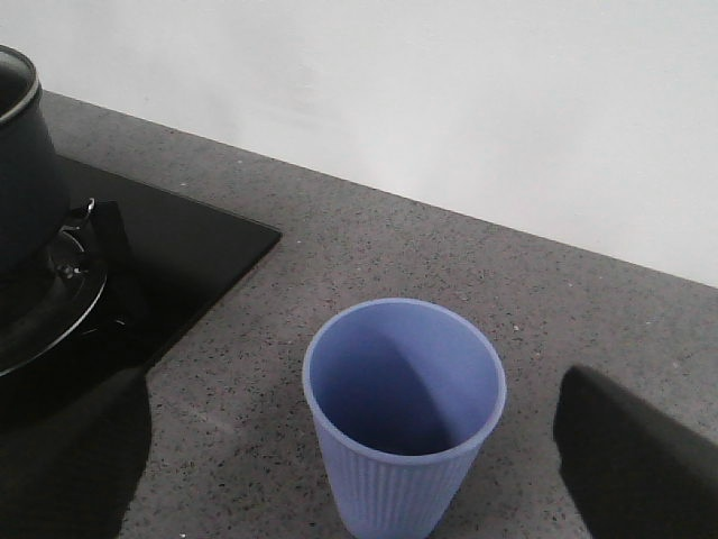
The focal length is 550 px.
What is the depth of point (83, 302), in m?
0.387
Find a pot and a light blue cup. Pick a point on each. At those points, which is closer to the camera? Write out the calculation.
Pot: at (34, 190), depth ≈ 32.8 cm
Light blue cup: at (405, 381), depth ≈ 28.2 cm
Depths: 28.2 < 32.8
Closer: light blue cup
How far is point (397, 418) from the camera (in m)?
0.297
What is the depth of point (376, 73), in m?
0.456
